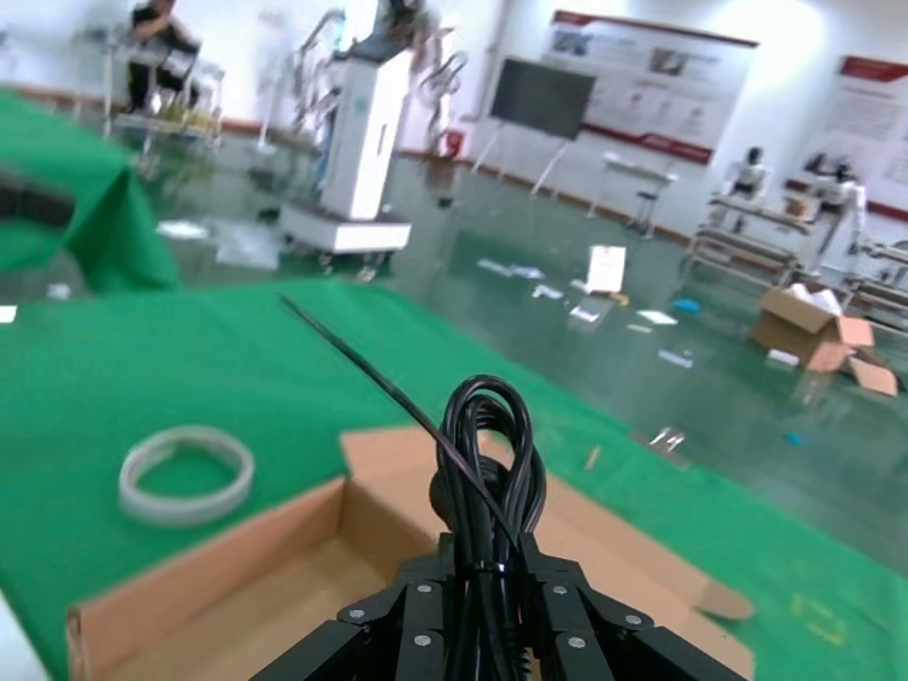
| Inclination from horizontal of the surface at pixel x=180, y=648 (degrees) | 2 |
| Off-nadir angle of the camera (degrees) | 67 |
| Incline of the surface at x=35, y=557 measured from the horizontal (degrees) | 0 |
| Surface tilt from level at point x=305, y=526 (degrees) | 87 |
